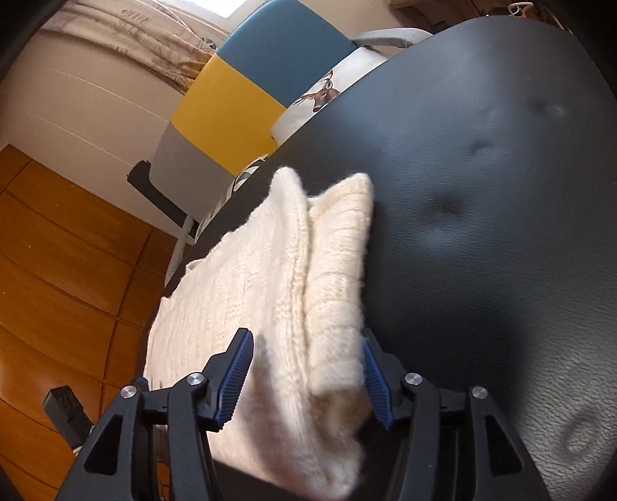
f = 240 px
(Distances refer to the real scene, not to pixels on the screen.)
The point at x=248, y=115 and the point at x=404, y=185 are 878 millimeters apart.
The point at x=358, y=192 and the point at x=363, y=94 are 205 millimeters apart.
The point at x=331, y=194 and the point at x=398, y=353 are 116 millimeters apart.
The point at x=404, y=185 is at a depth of 143 millimeters.
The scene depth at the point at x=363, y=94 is 242 millimeters.
